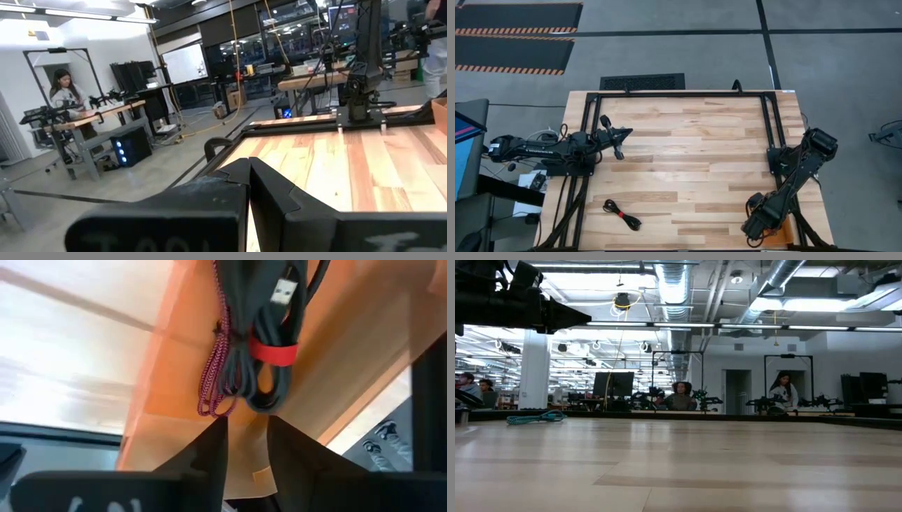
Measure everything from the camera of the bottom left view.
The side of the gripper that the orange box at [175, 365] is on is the left.
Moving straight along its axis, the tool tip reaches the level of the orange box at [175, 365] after 68 mm.
